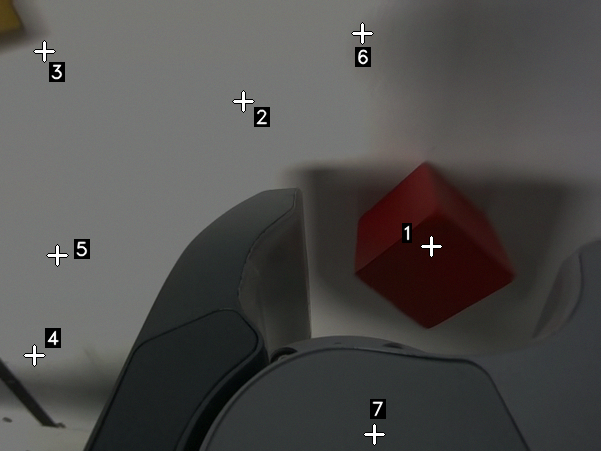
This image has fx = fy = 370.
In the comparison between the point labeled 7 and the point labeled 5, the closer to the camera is the point labeled 7.
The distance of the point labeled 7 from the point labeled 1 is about 3 inches.
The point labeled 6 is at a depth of 5 inches.
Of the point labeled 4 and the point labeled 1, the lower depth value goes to the point labeled 1.
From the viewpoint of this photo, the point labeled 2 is 6 inches away.
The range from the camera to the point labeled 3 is 6 inches.
